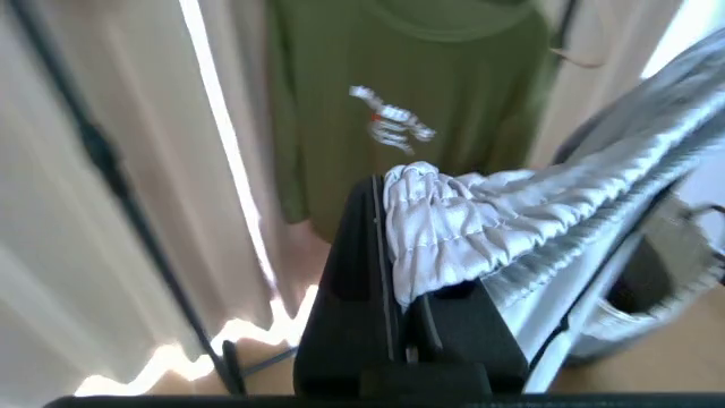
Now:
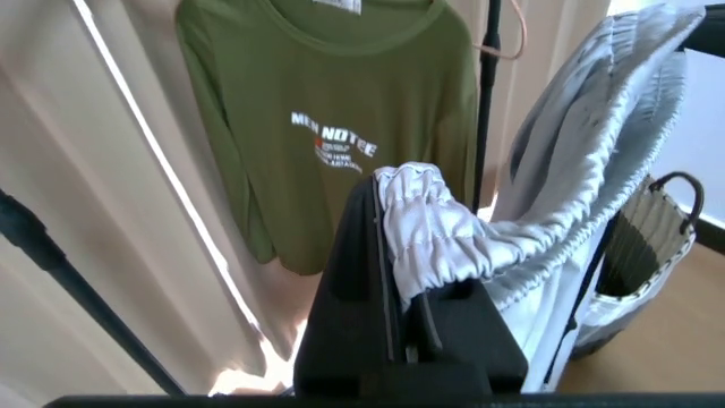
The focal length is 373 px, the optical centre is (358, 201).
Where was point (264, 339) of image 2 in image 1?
[276, 296]
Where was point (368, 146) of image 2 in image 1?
[427, 131]
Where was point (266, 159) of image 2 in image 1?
[320, 125]
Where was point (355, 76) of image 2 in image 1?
[429, 61]
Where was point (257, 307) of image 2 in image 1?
[278, 264]
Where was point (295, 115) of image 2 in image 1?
[360, 88]
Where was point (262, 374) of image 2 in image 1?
[267, 328]
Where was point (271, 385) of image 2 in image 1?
[275, 340]
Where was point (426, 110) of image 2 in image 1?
[493, 106]
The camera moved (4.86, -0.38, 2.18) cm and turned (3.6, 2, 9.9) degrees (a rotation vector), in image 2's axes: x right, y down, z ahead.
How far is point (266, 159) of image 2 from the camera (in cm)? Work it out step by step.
Same point in image 1: (320, 125)
Lens distortion: small
Corrected for the turn = (320, 125) rotated by (-3.6, -2, -9.9) degrees = (297, 157)
Disparity in x = 297 - 266 = 31 px
Pixels from centre = 297 - 358 = -61 px
Depth = (focal length · move right - pixels from centre · move ahead) / disparity = (373 · 4.86 - (-61) · 2.18) / 31 = (1812.78 - (-132.98)) / 31 = 1945.76 / 31 = 62.8 cm
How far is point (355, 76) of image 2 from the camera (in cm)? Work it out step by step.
Same point in image 1: (429, 61)
Lens distortion: small
Corrected for the turn = (429, 61) rotated by (-3.6, -2, -9.9) degrees = (392, 79)
Disparity in x = 392 - 355 = 37 px
Pixels from centre = 392 - 358 = 34 px
Depth = (focal length · move right - pixels from centre · move ahead) / disparity = (373 · 4.86 - 34 · 2.18) / 37 = (1812.78 - 74.12) / 37 = 1738.66 / 37 = 47.0 cm
